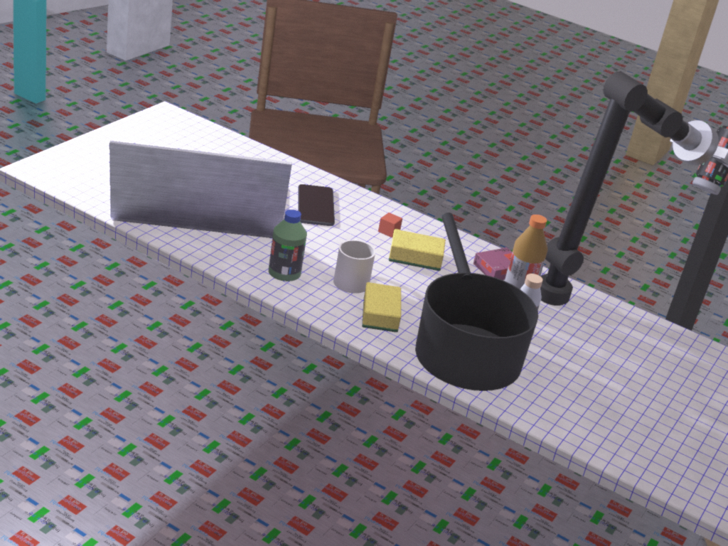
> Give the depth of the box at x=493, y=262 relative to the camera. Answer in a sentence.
The camera is 2.27 meters from the box at x=493, y=262.
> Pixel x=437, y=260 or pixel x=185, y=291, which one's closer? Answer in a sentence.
Pixel x=437, y=260 is in front.
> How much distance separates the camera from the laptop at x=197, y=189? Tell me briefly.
About 2.16 meters from the camera.
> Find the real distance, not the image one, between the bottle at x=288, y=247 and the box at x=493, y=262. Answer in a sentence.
That's roughly 0.43 meters.
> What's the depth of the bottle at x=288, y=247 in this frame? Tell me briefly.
2.11 meters or so.
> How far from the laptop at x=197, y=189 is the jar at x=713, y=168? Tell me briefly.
Around 1.02 meters, point to point.
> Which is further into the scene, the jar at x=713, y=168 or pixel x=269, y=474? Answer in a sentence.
I think pixel x=269, y=474.
